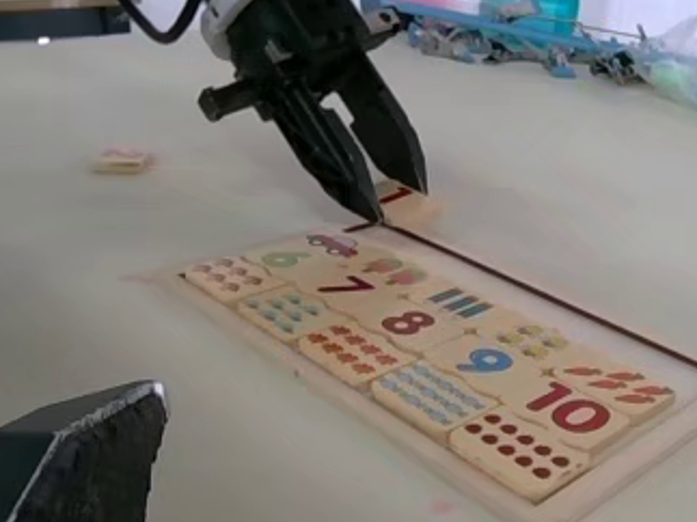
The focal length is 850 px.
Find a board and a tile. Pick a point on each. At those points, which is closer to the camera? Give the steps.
Board: at (441, 348), depth ≈ 30.4 cm
Tile: at (501, 445), depth ≈ 25.5 cm
Comparison: 25.5 < 30.4
Answer: tile
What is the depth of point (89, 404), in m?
0.086
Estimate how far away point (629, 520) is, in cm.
23.6
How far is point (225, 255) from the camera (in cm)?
37.3
